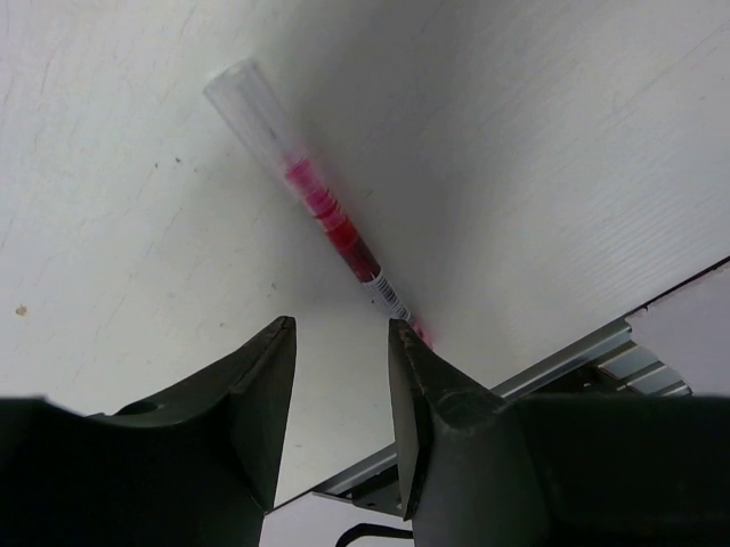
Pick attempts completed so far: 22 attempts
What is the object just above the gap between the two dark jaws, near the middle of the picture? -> It looks like a slim pen with a clear end and a red and pink section.
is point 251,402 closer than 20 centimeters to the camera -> Yes
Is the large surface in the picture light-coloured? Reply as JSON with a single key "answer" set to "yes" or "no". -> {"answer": "yes"}
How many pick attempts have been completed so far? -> 22 attempts
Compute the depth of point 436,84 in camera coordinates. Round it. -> Approximately 12 centimeters
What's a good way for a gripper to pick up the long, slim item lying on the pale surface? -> Close the jaws gently across its narrow width near the middle so it doesn't roll or tip.
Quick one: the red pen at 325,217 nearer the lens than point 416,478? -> No
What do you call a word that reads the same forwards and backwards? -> A word that reads the same in both directions is called a palindrome.
